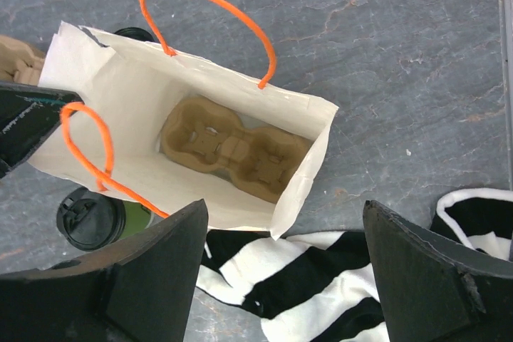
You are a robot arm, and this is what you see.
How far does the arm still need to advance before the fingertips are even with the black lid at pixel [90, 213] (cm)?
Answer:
That'd be 12.9 cm.
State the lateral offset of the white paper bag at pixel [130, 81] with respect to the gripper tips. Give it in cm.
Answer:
For the white paper bag at pixel [130, 81]: 15.8 cm to the left.
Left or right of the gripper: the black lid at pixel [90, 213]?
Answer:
Looks like left.
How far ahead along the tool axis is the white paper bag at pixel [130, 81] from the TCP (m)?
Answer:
0.186 m in the pointing direction.
